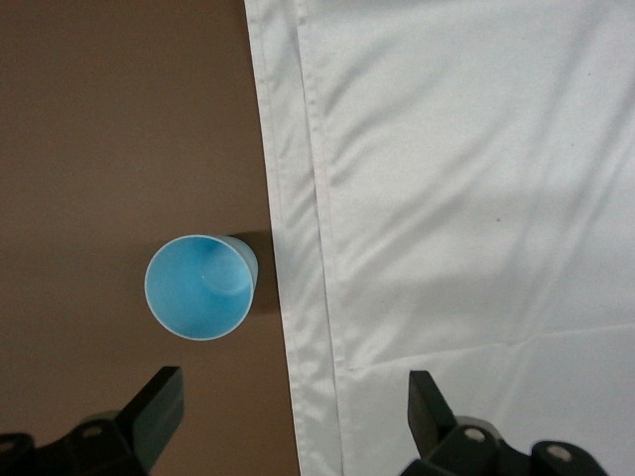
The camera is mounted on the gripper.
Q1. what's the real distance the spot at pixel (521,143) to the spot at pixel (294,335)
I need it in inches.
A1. 10.5in

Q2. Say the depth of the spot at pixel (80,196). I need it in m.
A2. 0.343m

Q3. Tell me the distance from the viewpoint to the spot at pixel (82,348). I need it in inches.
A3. 14.1in

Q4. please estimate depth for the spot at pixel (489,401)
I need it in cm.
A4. 36.3cm

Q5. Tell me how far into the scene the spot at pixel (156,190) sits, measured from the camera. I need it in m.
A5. 0.343m

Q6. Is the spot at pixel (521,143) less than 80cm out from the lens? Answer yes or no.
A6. yes

